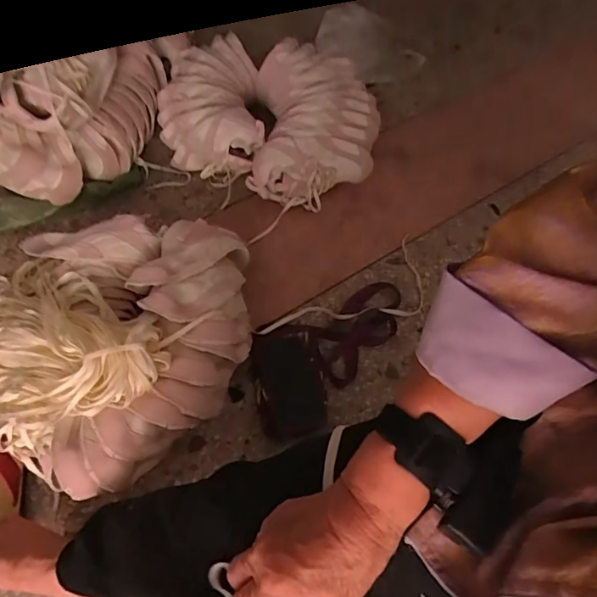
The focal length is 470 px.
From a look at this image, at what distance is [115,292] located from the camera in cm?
76.4

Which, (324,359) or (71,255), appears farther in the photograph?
(324,359)

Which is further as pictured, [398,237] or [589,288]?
[398,237]

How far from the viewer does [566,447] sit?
29.5 cm

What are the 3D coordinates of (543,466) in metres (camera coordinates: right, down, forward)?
(0.158, 0.108, 0.305)

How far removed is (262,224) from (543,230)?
2.801 ft

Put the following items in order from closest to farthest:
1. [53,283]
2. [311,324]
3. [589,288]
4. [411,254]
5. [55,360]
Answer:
[589,288] → [55,360] → [53,283] → [311,324] → [411,254]

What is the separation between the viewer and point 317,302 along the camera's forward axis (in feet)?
2.92

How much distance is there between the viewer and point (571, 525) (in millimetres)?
247

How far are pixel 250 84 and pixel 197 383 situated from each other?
0.76m

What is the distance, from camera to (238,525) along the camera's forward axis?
39.0cm

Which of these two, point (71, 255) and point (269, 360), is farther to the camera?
point (269, 360)

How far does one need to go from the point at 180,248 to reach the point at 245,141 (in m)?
0.29

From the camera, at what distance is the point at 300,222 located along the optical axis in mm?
1004

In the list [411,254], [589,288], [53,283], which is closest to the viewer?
[589,288]

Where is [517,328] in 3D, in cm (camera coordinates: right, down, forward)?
(12.4, 1.7, 26.8)

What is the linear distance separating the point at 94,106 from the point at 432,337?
89.9cm

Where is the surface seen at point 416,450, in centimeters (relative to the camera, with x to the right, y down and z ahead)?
(7.0, 9.0, 27.9)

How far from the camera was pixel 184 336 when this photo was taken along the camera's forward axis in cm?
68.0

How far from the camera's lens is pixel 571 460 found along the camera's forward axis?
292 mm

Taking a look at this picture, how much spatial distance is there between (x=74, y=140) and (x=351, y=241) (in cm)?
59.8

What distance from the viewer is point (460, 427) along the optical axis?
0.948 ft

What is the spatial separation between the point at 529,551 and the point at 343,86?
1085 mm
